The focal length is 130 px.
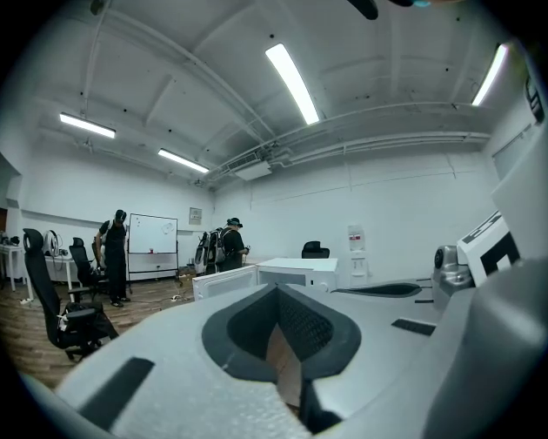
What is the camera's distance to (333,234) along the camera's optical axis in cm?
256.0

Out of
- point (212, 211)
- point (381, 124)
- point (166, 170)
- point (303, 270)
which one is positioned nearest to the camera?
point (303, 270)

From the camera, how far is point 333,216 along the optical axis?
2611 mm

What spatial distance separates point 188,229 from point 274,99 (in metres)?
4.076

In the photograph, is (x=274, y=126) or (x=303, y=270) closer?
(x=303, y=270)

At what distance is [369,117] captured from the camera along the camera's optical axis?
1.859 metres

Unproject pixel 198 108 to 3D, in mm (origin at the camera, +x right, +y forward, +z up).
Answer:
(-1400, 1809, 2060)

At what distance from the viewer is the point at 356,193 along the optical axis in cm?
242.9

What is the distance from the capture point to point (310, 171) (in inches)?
118.19

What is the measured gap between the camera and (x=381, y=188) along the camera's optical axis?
2.175 meters

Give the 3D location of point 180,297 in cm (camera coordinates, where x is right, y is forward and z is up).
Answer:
(-192.0, 213.8, -160.0)

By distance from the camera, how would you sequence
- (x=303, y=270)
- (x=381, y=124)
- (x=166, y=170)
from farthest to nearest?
(x=166, y=170) > (x=381, y=124) > (x=303, y=270)

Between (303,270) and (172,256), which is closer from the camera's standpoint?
(303,270)

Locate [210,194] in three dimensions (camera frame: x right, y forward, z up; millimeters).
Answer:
(-2318, 4530, 912)

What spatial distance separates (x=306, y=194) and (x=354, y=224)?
1.234m

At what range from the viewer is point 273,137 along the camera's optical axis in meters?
2.856

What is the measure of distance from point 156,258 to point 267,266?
12.539ft

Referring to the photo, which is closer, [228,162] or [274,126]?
[274,126]

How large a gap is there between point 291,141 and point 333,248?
2.482m

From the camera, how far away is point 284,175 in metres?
3.343

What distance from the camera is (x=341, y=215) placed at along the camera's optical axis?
2.529m

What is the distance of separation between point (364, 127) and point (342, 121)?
54.8 centimetres

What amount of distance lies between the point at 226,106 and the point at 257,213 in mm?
2569
